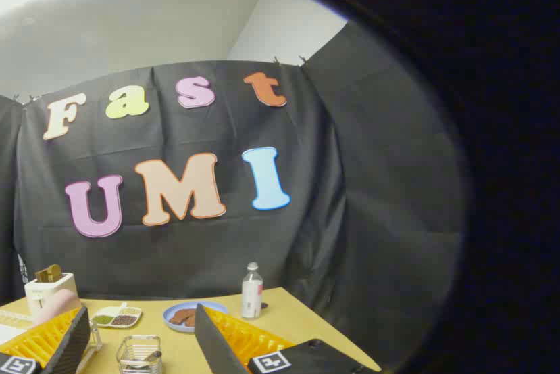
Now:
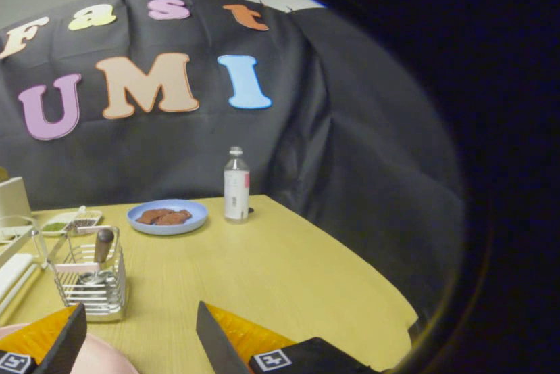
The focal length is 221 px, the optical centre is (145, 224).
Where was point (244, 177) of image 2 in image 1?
[258, 287]
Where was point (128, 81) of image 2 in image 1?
[163, 188]
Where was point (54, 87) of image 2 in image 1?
[98, 187]
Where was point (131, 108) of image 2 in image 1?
[167, 216]
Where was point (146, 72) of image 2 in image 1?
[179, 177]
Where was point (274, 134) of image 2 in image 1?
[292, 230]
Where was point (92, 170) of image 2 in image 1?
[133, 267]
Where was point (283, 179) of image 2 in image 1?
[299, 270]
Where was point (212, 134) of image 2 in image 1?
[237, 237]
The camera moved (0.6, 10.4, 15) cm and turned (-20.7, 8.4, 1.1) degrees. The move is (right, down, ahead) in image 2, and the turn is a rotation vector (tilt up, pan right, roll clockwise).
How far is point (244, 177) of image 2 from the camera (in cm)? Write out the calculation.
Match in image 1: (258, 287)
Lens distortion: too large to triangulate
Depth by eye ≈ 44.3 cm
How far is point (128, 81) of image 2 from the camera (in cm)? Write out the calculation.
Match in image 1: (163, 188)
Lens distortion: too large to triangulate
Depth by eye ≈ 63.5 cm
